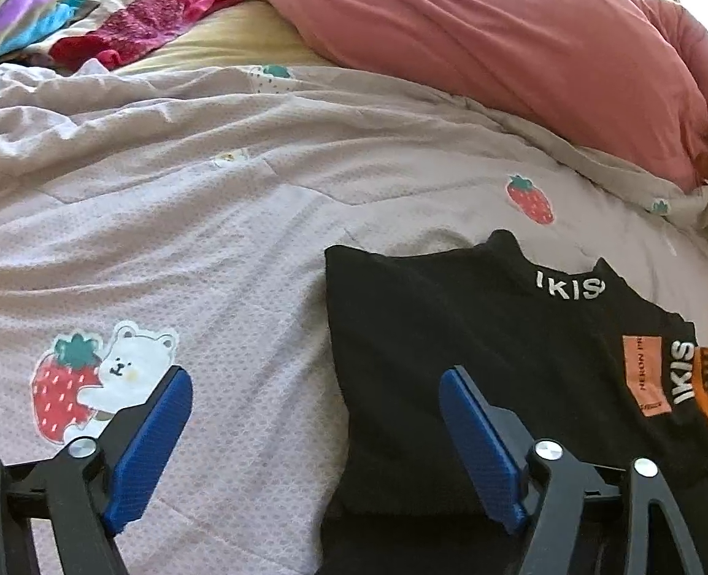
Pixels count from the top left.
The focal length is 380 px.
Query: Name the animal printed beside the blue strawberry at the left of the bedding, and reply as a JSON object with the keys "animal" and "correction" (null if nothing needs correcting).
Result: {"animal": "bear", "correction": "The strawberry is red, not blue."}
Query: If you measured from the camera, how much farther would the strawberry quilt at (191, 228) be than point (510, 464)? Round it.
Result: 7 inches.
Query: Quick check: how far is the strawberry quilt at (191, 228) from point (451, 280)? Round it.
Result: 7 inches.
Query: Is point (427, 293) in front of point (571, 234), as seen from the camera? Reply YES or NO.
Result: YES.
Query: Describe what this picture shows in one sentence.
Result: A black garment with white lettering and orange patches lies on pale bedding printed with strawberries and a white bear, with pink fabric behind it and blue-padded gripper fingers in the foreground.
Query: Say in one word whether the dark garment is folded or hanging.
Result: Folded
